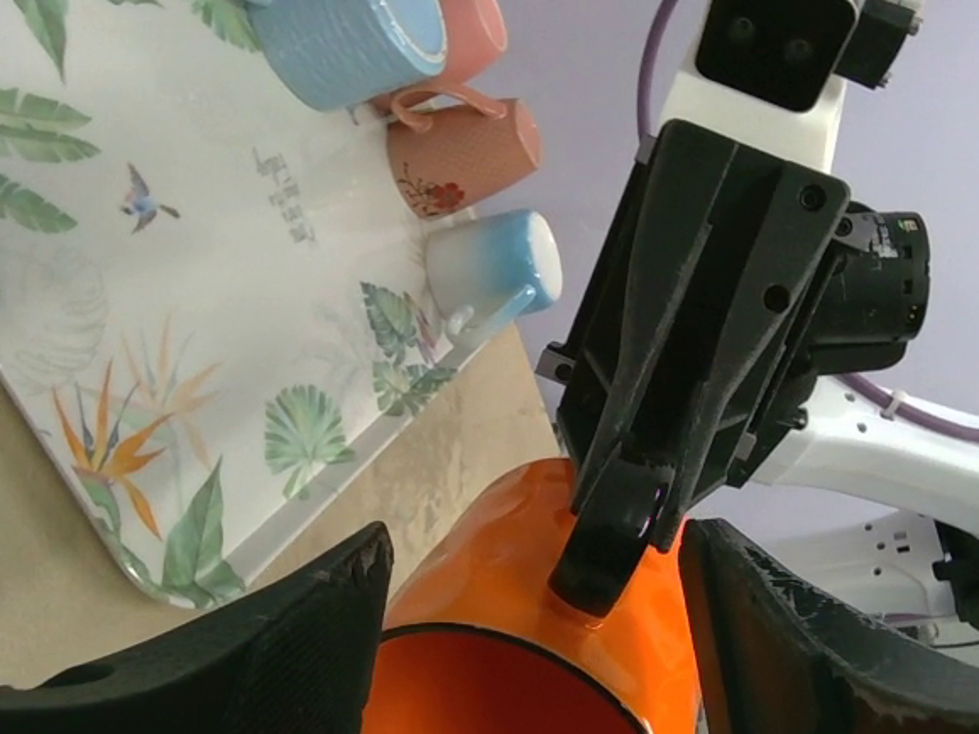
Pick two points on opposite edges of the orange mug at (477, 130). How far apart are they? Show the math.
Physical size ≈ 11.5 cm
Endpoints: (391, 167), (528, 109)
Size in pixels = √((528 - 391)² + (167 - 109)²) = 149 px
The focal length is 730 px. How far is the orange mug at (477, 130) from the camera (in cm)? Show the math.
Depth = focal length · physical size / size in pixels = 730 · 11.5 / 149 = 56.3 cm
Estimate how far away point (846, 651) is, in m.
0.08
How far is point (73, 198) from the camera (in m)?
0.31
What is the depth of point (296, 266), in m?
0.44
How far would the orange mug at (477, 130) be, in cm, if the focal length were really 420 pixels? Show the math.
Depth = focal length · physical size / size in pixels = 420 · 11.5 / 149 = 32.4 cm
